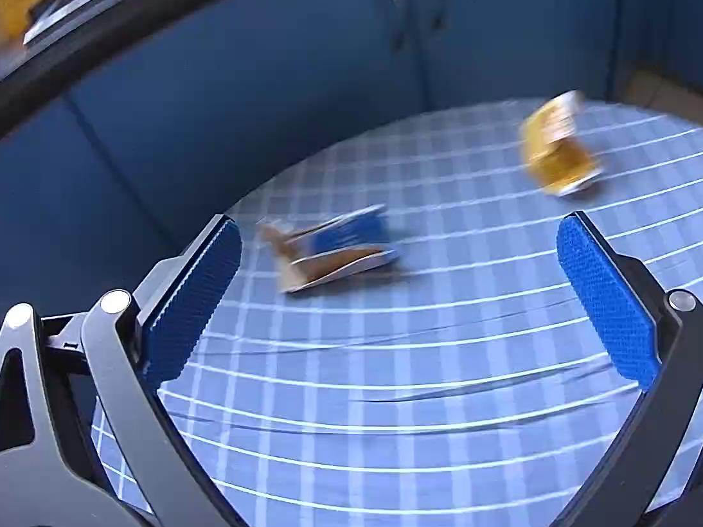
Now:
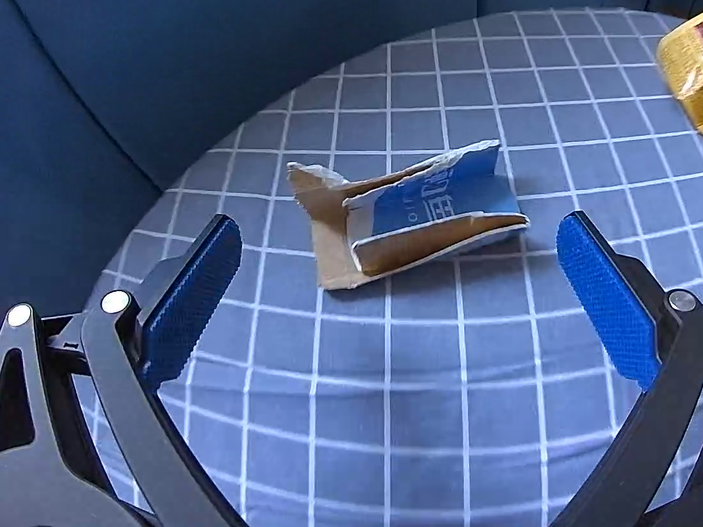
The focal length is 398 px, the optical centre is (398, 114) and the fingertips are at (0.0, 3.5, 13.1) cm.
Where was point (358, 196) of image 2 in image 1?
[298, 239]
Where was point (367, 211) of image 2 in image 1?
[305, 248]
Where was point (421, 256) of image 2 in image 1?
[331, 271]
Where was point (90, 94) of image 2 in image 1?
[134, 182]
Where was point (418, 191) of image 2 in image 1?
[335, 238]
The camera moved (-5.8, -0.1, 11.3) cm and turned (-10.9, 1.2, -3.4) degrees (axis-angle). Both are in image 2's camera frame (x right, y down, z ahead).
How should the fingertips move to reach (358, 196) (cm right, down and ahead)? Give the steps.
Match in image 1: (298, 239)
Lens distortion: too large to triangulate
Depth by eye ≈ 13.9 cm
Right of the camera = (x - centre x) * depth / focal length = (358 - 398) * 13.9 / 398 = -1.4 cm
Down from the camera = (y - centre y) * depth / focal length = (196 - 114) * 13.9 / 398 = 2.9 cm
Offset = (right, down, depth) - fingertips = (-1.4, 2.9, 13.9) - (0.0, 3.5, 13.1) = (-1.4, -0.6, 0.8) cm
Is that point where the fingertips would close? maybe
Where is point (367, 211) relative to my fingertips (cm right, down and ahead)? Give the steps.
Match in image 1: (305, 248)
Lens distortion: too large to triangulate
Depth by eye ≈ 14.6 cm
Right of the camera ≈ -1.2 cm
Down from the camera ≈ 3.7 cm
Offset = (right, down, depth) - fingertips = (-1.2, 3.7, 14.6) - (0.0, 3.5, 13.1) = (-1.2, 0.2, 1.5) cm
Is that point where the fingertips would close? maybe
